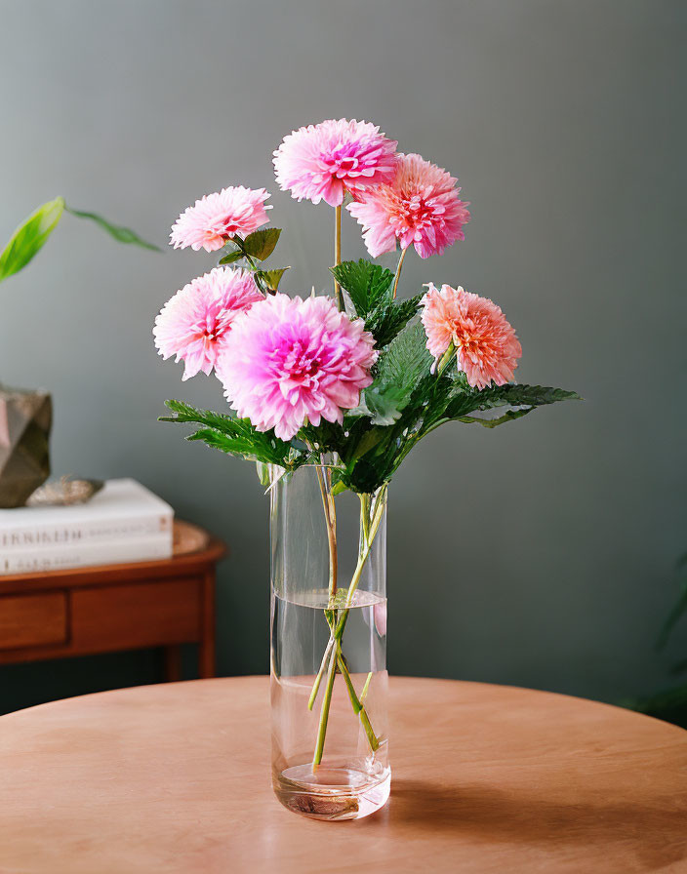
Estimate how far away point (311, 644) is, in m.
0.757
